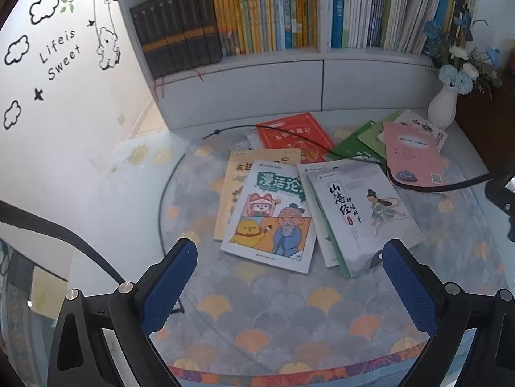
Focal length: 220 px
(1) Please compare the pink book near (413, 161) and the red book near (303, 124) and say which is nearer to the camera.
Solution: The pink book
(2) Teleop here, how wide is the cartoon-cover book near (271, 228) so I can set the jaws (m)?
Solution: 0.167 m
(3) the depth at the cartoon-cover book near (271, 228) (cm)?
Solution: 44.2 cm
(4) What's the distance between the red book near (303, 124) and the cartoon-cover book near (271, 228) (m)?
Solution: 0.310 m
